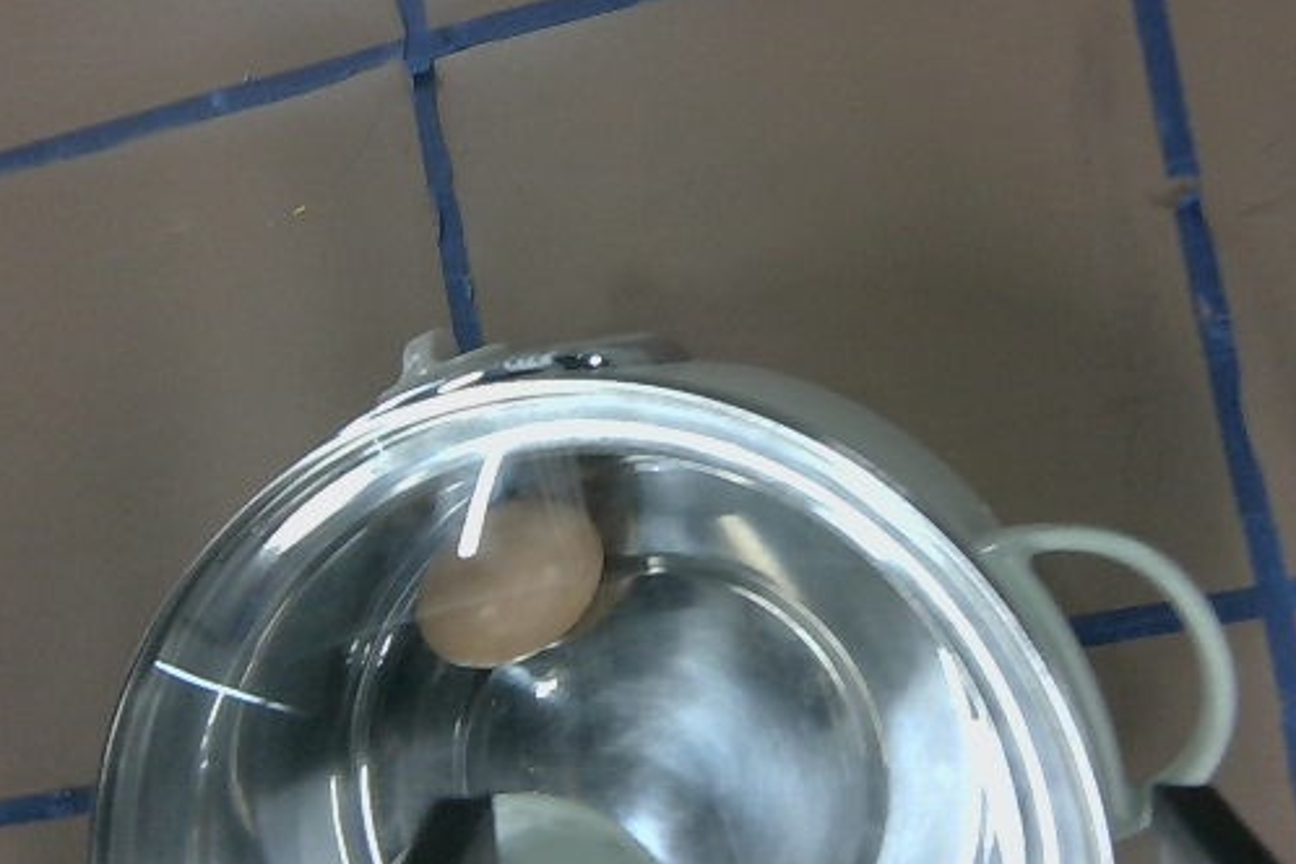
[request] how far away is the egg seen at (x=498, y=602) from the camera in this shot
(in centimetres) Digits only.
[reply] 34
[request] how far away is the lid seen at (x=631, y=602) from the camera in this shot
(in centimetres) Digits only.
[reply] 36
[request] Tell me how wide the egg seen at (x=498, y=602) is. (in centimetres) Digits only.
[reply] 4
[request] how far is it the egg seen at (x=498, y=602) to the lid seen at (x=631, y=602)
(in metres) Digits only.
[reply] 0.04
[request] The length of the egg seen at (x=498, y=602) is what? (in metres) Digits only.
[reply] 0.06
